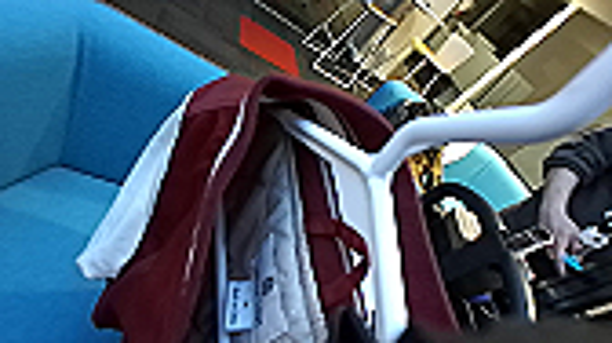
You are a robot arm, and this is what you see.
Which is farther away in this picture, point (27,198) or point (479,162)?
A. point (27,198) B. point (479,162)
B.
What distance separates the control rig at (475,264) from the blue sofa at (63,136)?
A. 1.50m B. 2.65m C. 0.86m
C.
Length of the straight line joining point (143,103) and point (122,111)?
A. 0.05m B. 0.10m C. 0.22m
A.
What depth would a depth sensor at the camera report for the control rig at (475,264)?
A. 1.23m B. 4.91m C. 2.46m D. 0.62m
D.
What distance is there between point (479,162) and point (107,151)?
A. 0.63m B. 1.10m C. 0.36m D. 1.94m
D.
